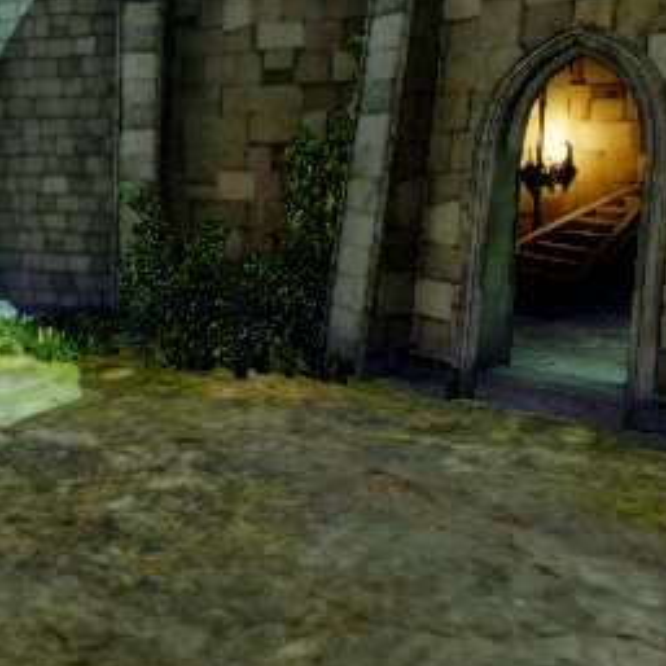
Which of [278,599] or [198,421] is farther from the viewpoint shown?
[198,421]

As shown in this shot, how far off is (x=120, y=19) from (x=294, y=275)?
4.65 metres

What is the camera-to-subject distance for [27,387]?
29.7ft

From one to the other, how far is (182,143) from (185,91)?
31.2 inches

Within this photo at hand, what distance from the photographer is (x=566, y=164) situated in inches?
674

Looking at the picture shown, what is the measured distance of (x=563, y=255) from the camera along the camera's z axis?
16.2 meters

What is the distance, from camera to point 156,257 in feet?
39.3

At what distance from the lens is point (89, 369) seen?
9974mm

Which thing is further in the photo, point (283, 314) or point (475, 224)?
point (283, 314)

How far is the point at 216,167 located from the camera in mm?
12382

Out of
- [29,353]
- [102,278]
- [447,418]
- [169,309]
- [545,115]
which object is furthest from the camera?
[545,115]

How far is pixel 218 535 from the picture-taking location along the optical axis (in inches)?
225

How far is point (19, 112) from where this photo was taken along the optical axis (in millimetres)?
12919

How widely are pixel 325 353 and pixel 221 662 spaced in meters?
6.44

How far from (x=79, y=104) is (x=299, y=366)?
20.1 ft

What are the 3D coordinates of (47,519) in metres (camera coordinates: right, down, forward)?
(-1.99, 1.29, 5.61)

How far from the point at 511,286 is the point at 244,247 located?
4.12 metres

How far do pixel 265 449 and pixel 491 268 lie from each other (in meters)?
3.82

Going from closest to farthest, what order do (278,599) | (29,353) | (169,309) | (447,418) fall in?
(278,599)
(447,418)
(29,353)
(169,309)

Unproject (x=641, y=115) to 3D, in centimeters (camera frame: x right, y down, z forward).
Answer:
(305, -224, 890)

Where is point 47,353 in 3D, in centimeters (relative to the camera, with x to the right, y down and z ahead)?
(-364, 26, 1015)

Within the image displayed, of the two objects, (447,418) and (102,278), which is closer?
(447,418)

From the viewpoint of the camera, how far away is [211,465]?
23.0 feet
